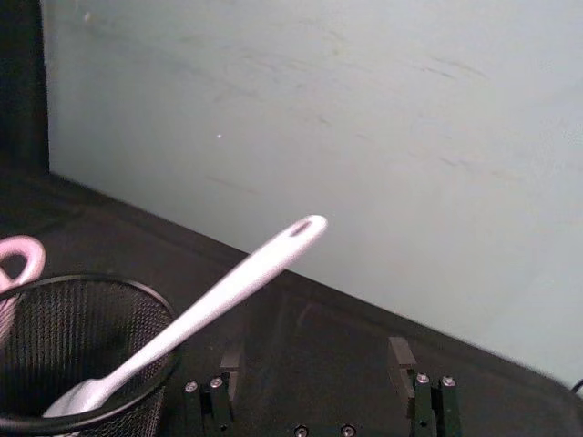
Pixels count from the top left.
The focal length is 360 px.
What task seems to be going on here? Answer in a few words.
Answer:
Picking up or placing a utensil
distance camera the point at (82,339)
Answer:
20 centimetres.
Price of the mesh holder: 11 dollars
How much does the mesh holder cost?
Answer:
The mesh holder costs 11 dollars.
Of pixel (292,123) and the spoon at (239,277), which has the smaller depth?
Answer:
The spoon at (239,277).
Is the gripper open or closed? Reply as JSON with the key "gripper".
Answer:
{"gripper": "open"}
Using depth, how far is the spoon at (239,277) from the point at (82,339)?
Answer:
11 centimetres.
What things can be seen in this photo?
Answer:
A black mesh container, a pale spoon-like utensil, a pink looped handle, a dark surface, a grey panel and the gripper's black fingers are in view.
